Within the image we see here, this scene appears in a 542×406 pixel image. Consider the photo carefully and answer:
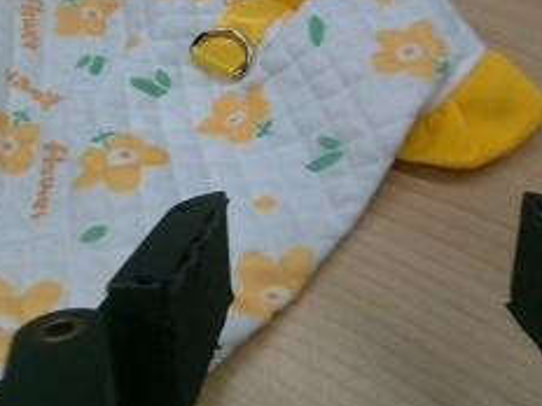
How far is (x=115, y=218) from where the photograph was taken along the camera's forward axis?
0.514 ft

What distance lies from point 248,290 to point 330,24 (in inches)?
4.11

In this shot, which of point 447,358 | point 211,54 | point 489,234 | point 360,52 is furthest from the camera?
point 211,54

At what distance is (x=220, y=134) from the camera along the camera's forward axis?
0.18 metres

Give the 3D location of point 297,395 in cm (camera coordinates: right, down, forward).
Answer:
(0.7, 5.0, 13.3)

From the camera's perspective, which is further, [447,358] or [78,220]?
[78,220]

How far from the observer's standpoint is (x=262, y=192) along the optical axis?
16.6 centimetres

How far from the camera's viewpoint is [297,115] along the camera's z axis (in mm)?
180

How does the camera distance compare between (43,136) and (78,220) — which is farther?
(43,136)

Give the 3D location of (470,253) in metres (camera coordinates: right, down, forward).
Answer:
(0.063, 0.016, 0.153)

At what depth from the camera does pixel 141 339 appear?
0.07m

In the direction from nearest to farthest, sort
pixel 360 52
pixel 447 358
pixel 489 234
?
pixel 447 358
pixel 489 234
pixel 360 52

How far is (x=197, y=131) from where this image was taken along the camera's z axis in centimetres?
18.7

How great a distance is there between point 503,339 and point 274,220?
0.07m

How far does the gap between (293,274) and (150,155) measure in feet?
0.21

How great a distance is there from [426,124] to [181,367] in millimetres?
126

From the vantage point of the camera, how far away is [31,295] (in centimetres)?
14.6

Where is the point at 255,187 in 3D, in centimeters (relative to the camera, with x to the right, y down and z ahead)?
(-0.4, -0.5, 16.8)

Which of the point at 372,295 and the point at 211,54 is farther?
the point at 211,54

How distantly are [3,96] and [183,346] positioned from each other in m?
0.16

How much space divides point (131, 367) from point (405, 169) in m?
0.13

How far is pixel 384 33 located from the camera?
18.1 centimetres

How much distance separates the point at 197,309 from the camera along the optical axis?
80 mm
